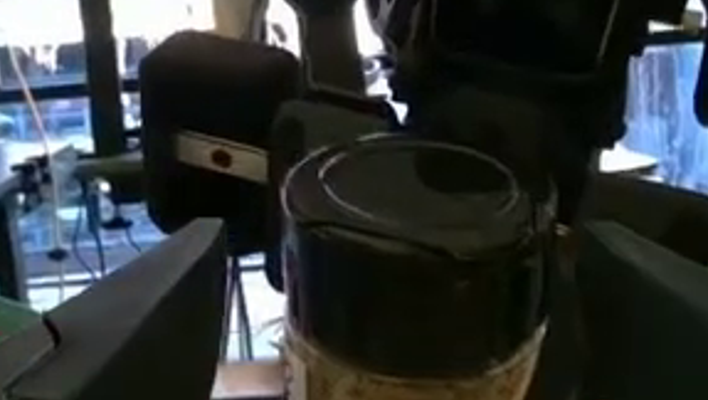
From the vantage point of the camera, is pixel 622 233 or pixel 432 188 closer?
pixel 622 233

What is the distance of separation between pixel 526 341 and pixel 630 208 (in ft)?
0.20

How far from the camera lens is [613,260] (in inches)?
3.77

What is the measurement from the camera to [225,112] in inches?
8.17

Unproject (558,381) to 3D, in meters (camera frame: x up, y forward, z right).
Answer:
(-0.033, 0.154, 0.038)

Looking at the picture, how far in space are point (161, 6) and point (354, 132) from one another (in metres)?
2.91

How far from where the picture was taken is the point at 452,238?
11.8 cm

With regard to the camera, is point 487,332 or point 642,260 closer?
point 642,260

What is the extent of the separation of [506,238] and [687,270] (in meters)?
0.03

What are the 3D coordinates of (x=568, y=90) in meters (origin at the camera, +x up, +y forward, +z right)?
(0.028, 0.200, 0.054)

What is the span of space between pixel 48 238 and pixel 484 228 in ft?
7.73

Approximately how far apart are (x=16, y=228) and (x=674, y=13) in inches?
85.42

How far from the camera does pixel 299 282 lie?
0.13 meters

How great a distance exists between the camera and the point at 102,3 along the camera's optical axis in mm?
1069

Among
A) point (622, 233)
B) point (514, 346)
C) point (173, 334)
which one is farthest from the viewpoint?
point (514, 346)

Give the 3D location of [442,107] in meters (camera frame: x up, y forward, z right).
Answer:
(0.024, 0.206, 0.023)

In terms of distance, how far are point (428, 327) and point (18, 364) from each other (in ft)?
0.22

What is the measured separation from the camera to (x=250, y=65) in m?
0.20

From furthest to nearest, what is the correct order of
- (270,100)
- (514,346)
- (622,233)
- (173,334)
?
(270,100) > (514,346) > (622,233) > (173,334)

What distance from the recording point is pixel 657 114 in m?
2.84

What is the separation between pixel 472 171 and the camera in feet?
0.46

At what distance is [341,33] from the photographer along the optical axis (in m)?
0.55
